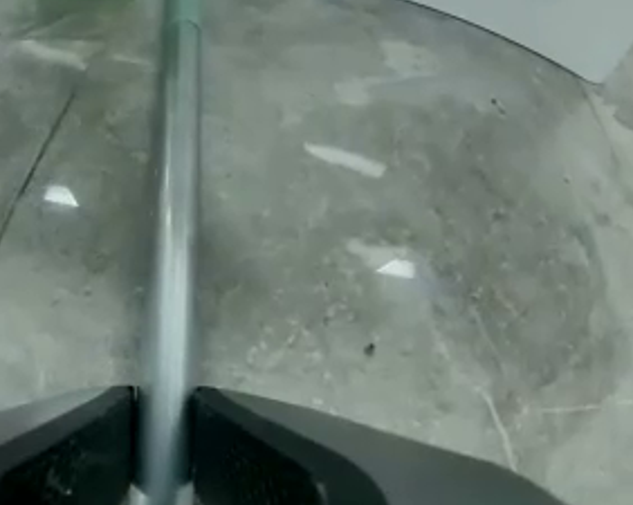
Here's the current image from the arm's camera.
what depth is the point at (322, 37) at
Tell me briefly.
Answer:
Close to 18.1 centimeters.
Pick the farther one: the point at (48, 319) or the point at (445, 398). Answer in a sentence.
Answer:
The point at (445, 398) is further away.
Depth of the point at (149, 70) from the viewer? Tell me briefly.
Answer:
About 14.5 centimeters from the camera.
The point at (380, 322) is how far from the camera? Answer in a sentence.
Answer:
It's 12.8 centimeters away.
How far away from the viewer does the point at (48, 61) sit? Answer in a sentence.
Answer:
It's roughly 13.0 centimeters from the lens.
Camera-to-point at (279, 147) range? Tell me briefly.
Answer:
Around 14.4 centimeters.
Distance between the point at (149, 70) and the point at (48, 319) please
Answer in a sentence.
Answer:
It comes to 13.3 centimeters.
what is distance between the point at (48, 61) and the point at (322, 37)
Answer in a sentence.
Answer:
It comes to 15.8 centimeters.
